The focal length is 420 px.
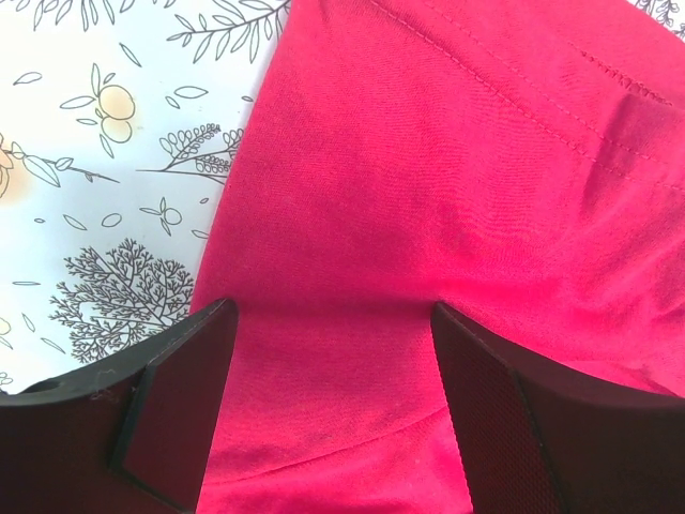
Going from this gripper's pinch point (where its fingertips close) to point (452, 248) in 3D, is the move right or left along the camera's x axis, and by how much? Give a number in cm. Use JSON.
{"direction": "right", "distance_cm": 4.1}

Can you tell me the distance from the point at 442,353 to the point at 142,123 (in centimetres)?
11.6

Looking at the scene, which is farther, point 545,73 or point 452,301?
point 452,301

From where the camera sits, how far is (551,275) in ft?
0.490

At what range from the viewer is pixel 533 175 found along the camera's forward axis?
0.133 metres

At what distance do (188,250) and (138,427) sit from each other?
2.88 inches

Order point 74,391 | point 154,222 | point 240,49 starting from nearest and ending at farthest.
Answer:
point 74,391, point 240,49, point 154,222

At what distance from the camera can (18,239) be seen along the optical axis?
0.138 m

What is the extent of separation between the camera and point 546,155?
13.0 cm

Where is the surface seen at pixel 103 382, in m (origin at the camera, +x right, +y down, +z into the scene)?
(-0.042, 0.022, 0.076)

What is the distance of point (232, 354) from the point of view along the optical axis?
0.515 feet

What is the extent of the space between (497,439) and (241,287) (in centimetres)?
9.2

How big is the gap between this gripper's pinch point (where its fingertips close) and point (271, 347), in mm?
27

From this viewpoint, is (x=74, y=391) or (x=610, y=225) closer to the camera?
(x=74, y=391)

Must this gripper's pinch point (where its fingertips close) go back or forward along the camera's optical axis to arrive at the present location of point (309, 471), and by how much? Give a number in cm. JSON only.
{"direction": "forward", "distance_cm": 2.5}

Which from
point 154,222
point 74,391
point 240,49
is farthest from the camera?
point 154,222

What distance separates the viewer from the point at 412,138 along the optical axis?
4.96 inches

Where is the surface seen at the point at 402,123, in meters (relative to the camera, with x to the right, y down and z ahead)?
(0.020, -0.041, 0.124)

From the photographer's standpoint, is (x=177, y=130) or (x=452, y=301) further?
(x=452, y=301)

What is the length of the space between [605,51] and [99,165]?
15.3cm

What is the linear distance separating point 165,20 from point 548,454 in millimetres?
133

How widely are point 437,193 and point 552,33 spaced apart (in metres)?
0.053

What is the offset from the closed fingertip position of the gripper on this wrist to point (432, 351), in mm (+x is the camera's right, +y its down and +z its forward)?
(39, 17, 10)

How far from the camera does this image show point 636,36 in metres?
0.117

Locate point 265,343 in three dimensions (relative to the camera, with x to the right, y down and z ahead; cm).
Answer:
(-2.5, 3.1, 15.6)

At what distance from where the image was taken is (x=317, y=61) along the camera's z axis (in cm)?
11.6

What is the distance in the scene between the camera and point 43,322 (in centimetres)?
15.3
